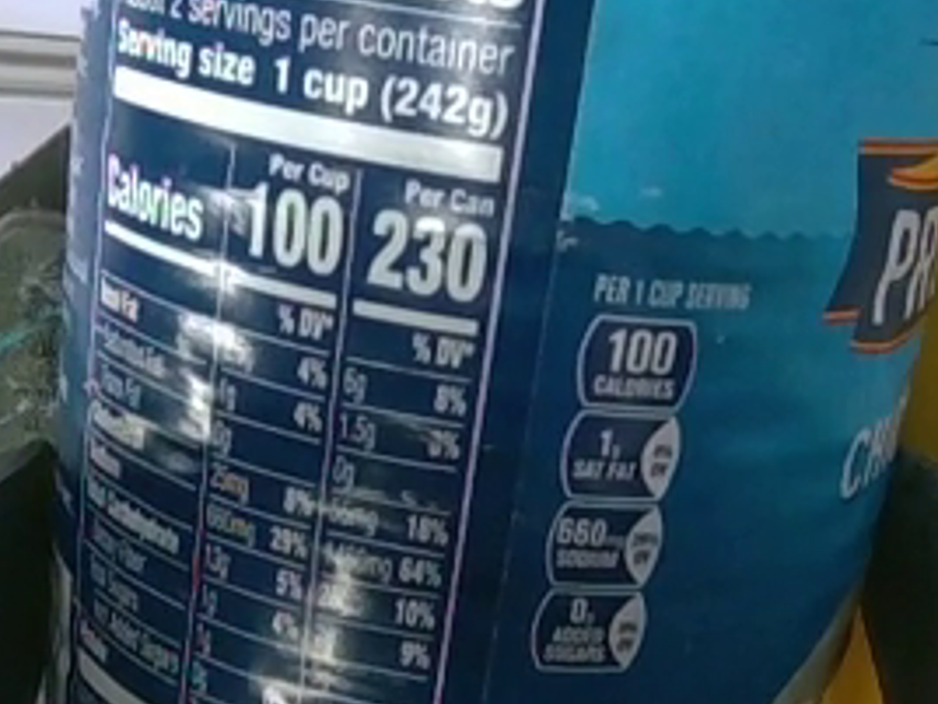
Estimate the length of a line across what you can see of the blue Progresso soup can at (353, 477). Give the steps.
Actual span ≈ 7.2 cm
Edges: (61, 441), (867, 542)
Span in pixels = √((867 - 61)² + (542 - 441)²) = 812 px
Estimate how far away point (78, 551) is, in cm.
12.0
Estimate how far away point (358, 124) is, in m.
0.095
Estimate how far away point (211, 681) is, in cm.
10.9
